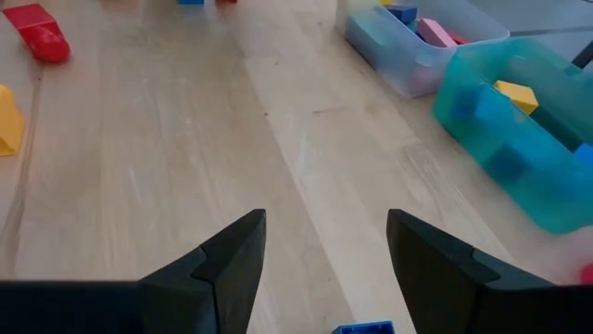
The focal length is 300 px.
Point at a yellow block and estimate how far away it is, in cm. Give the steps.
Location: (520, 93)
Edge pixels: (505, 82), (536, 107)
Apparent span = sqrt((536 - 505)**2 + (107 - 82)**2) = 40 px
Real span ~ 4.0 cm
Depth = focal length * real span / apparent span = 300 * 4.0 / 40 = 30.0 cm
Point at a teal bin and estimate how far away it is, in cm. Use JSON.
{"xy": [532, 149], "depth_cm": 23.9}
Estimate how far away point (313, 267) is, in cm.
20.6
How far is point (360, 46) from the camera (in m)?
0.371
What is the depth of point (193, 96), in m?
0.290
